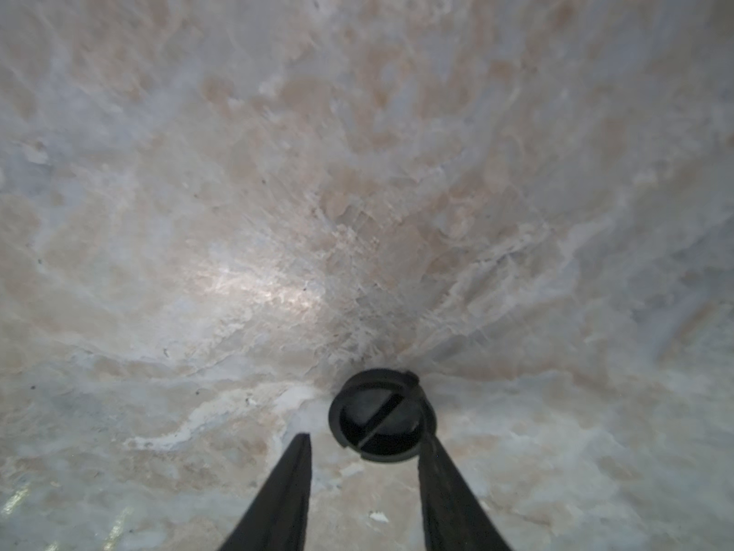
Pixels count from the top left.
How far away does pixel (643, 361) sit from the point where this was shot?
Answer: 9.5 cm.
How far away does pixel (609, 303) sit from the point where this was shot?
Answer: 8.9 cm.
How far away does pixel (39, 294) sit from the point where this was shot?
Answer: 10.9 cm.
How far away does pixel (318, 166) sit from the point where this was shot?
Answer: 8.5 cm.
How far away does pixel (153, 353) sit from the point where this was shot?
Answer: 11.4 cm.
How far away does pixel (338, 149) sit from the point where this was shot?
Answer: 8.3 cm.
